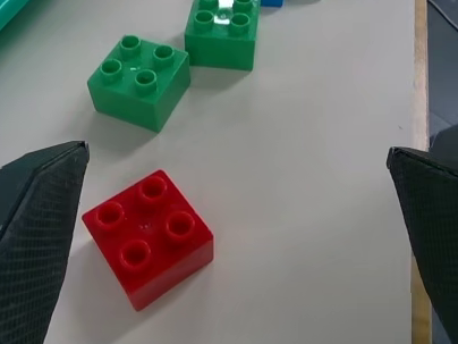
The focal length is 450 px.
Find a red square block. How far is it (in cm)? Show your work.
Position in the image: (149, 236)
Endpoints: (125, 190), (179, 282)
Size in the image = sqrt((179 - 125)**2 + (282 - 190)**2) = 107 px
True size ~ 3.6 cm
Distance = focal length * true size / size in the image = 450 * 3.6 / 107 = 15.1 cm
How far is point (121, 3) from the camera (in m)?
0.25
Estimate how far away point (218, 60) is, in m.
0.21
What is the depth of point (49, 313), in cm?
7.8
